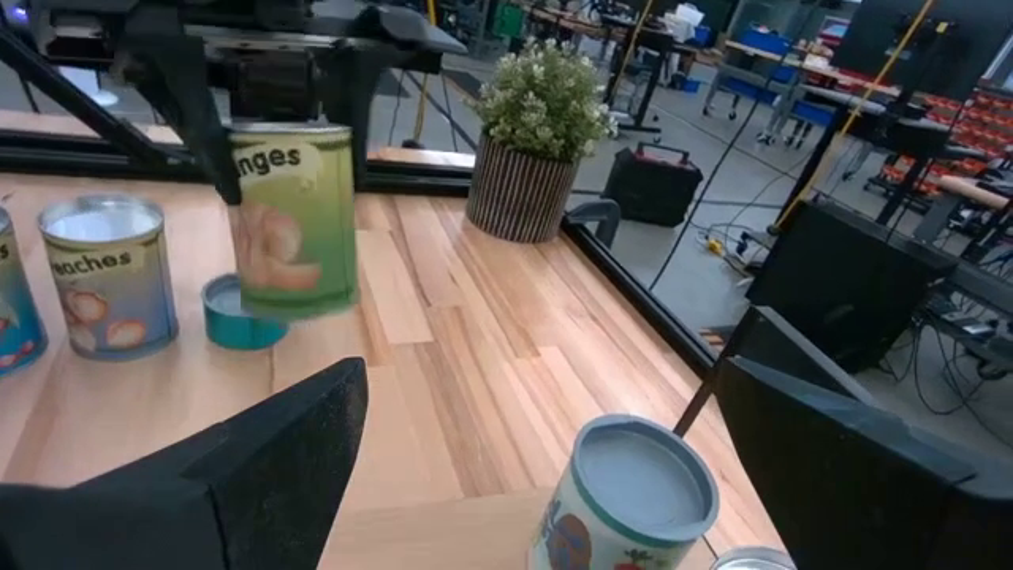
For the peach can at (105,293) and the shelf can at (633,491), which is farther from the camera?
Of the peach can at (105,293) and the shelf can at (633,491), the more distant from the viewpoint is the peach can.
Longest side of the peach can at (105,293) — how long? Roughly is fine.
The overall length of the peach can at (105,293) works out to 12 cm.
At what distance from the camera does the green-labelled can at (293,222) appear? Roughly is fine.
The camera sees the green-labelled can at (293,222) at a depth of 26 cm.
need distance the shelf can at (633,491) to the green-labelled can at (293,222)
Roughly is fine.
The shelf can at (633,491) and the green-labelled can at (293,222) sit about 21 cm from each other.
